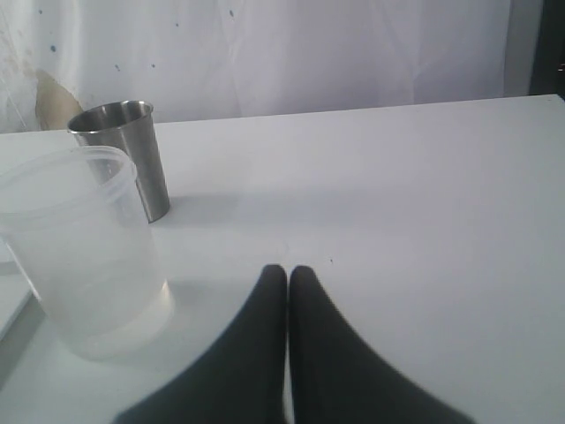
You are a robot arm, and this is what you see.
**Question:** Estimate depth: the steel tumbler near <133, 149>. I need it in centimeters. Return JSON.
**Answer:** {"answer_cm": 43.5}

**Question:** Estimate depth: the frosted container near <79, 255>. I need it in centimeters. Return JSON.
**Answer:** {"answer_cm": 25.6}

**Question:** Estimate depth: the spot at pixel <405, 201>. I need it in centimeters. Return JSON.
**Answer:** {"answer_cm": 45.1}

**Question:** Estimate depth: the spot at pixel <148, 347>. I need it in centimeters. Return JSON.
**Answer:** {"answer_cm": 32.3}

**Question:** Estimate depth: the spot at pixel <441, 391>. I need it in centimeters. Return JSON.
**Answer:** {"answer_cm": 26.2}

